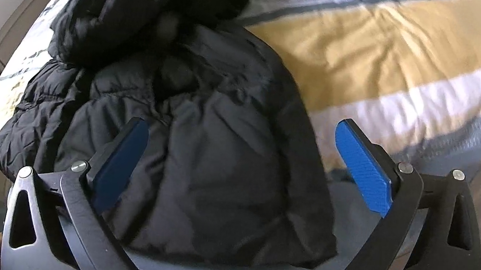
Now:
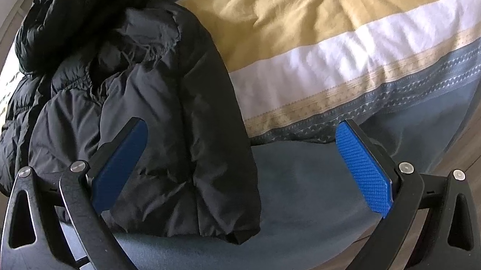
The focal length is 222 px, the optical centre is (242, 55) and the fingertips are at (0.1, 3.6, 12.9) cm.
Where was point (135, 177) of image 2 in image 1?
[228, 211]
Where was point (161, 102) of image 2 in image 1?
[259, 140]
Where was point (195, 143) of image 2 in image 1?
[292, 182]
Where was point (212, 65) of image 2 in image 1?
[300, 109]
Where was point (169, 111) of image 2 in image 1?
[269, 150]
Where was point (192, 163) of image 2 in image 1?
[288, 199]
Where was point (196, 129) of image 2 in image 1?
[293, 169]
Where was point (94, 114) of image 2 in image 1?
[159, 134]
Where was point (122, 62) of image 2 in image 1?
[192, 83]
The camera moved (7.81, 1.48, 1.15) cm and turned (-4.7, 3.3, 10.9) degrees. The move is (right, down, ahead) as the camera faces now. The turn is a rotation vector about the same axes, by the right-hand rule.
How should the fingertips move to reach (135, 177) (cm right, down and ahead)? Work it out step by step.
Match in image 1: (228, 211)
Lens distortion: too large to triangulate
Estimated depth ~ 12.6 cm
Right of the camera ~ -7.5 cm
Down from the camera ~ 8.7 cm
Offset = (right, down, depth) - fingertips = (-7.5, 8.7, 12.6) - (0.1, 3.6, 12.9) = (-7.6, 5.1, -0.3) cm
If I closed now, would that point be between the fingertips? no
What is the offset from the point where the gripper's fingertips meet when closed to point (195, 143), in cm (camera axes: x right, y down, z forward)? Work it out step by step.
Match in image 1: (292, 182)
Lens distortion: too large to triangulate
Estimated depth ~ 14.4 cm
Right of the camera ~ -3.3 cm
Down from the camera ~ 6.2 cm
Offset = (right, down, depth) - fingertips = (-3.3, 6.2, 14.4) - (0.1, 3.6, 12.9) = (-3.4, 2.6, 1.5) cm
If I closed now, would that point be between the fingertips? no
